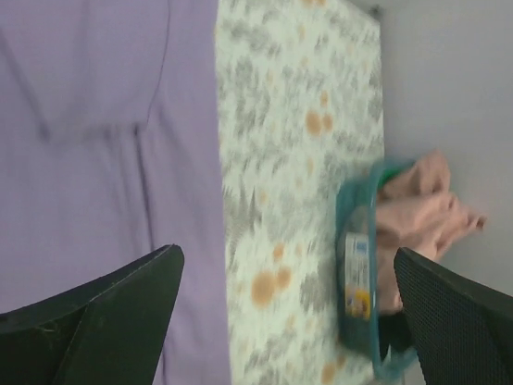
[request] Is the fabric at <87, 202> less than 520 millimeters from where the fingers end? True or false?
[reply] true
